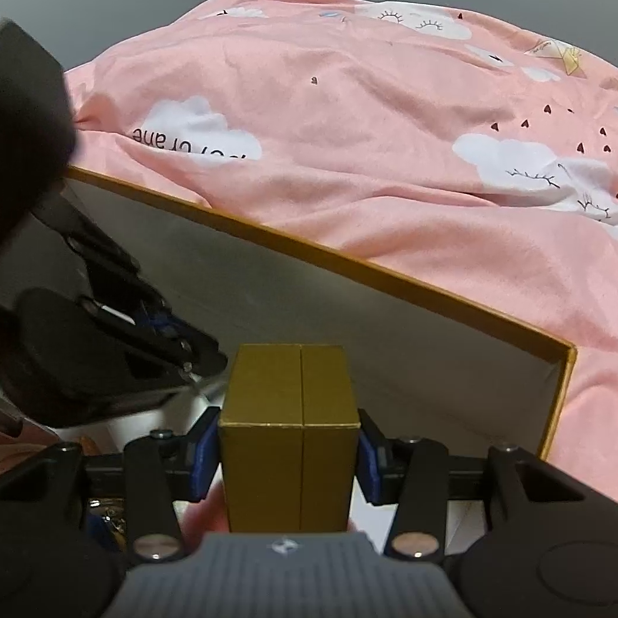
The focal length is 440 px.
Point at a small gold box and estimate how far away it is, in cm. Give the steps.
Position in the image: (289, 423)
Opposite edges: (220, 438), (357, 438)
Size in the image = 357 - 220 = 137 px
Real size: about 3.9 cm
Depth = focal length * real size / size in the image = 440 * 3.9 / 137 = 12.5 cm
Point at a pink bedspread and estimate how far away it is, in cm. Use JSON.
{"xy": [469, 153], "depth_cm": 39.1}
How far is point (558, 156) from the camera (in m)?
0.394
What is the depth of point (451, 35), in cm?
70.5
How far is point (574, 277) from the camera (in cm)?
29.1
